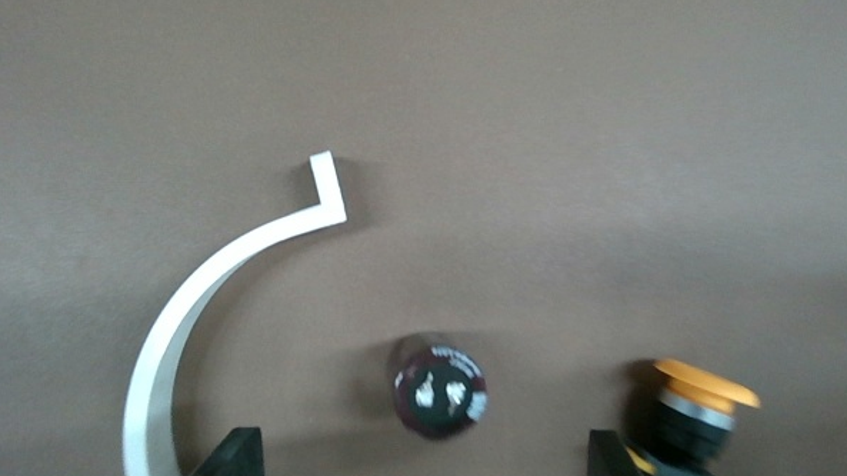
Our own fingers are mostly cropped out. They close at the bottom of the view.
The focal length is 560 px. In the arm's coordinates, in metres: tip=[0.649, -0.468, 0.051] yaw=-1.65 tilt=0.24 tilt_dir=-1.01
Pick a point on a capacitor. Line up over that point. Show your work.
Capacitor: pixel (437, 389)
Spot straight below the gripper: (408, 418)
Error right in the picture ~ 0.005 m
Error up in the picture ~ 0.020 m
Picture right, in the arm's axes = (cos(yaw), sin(yaw)) = (cos(-1.65), sin(-1.65)) = (-0.079, -0.997)
Picture up, in the arm's axes = (-sin(yaw), cos(yaw)) = (0.997, -0.079)
Move = error right * picture right + error up * picture up = 0.005 * (-0.079, -0.997) + 0.020 * (0.997, -0.079) = (0.020, -0.007) m
Target = tip + move = (0.649, -0.468) + (0.020, -0.007) = (0.669, -0.475) m
Distance to move = sqrt(0.020**2 + (-0.007)**2) = 0.021 m
Lined up to begin with (within 0.02 m)? 0.021 >= 0.02, so no
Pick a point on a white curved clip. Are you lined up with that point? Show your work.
White curved clip: pixel (186, 318)
Spot straight below the gripper: (408, 418)
Error right in the picture ~ -0.075 m
Error up in the picture ~ 0.043 m
Picture right, in the arm's axes = (cos(yaw), sin(yaw)) = (cos(-1.65), sin(-1.65)) = (-0.079, -0.997)
Picture up, in the arm's axes = (-sin(yaw), cos(yaw)) = (0.997, -0.079)
Move = error right * picture right + error up * picture up = -0.075 * (-0.079, -0.997) + 0.043 * (0.997, -0.079) = (0.049, 0.071) m
Target = tip + move = (0.649, -0.468) + (0.049, 0.071) = (0.698, -0.397) m
Distance to move = sqrt(0.049**2 + 0.071**2) = 0.086 m
Lined up (within 0.02 m)? 0.086 >= 0.02, so no
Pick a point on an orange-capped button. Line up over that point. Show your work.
Orange-capped button: pixel (694, 419)
Spot straight below the gripper: (408, 418)
Error right in the picture ~ 0.110 m
Error up in the picture ~ -0.002 m
Picture right, in the arm's axes = (cos(yaw), sin(yaw)) = (cos(-1.65), sin(-1.65)) = (-0.079, -0.997)
Picture up, in the arm's axes = (-sin(yaw), cos(yaw)) = (0.997, -0.079)
Move = error right * picture right + error up * picture up = 0.110 * (-0.079, -0.997) + (-0.002) * (0.997, -0.079) = (-0.011, -0.110) m
Target = tip + move = (0.649, -0.468) + (-0.011, -0.110) = (0.638, -0.578) m
Distance to move = sqrt((-0.011)**2 + (-0.110)**2) = 0.111 m
Lined up to begin with (within 0.02 m)? 0.111 >= 0.02, so no
